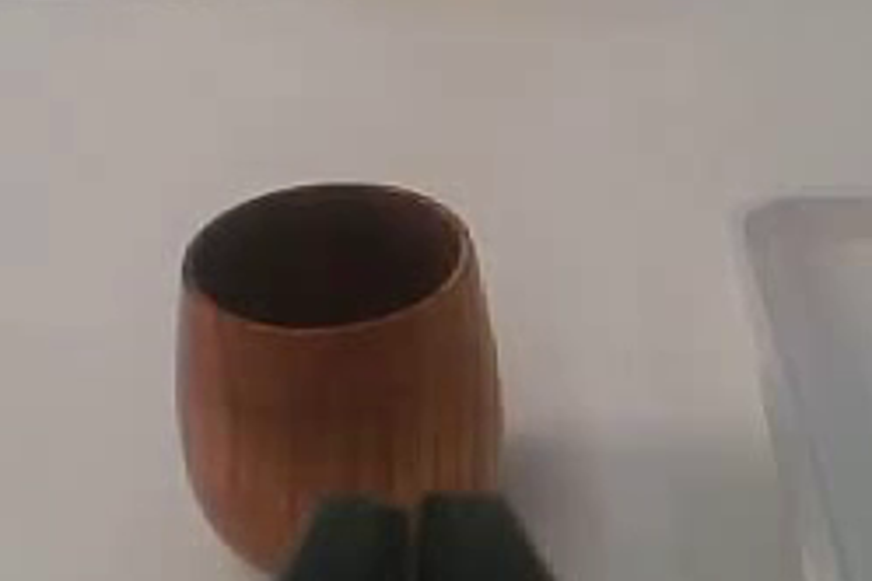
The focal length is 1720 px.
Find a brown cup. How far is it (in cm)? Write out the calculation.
Position in the image: (334, 369)
Edge pixels: (179, 393), (494, 348)
Apparent span = √((494 - 179)² + (393 - 348)²) = 318 px
Physical span ≈ 7.1 cm
Distance = focal length · physical span / apparent span = 1720 · 7.1 / 318 = 38.4 cm
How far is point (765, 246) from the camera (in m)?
0.529
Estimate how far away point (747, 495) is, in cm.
43.2
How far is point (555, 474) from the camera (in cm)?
44.3
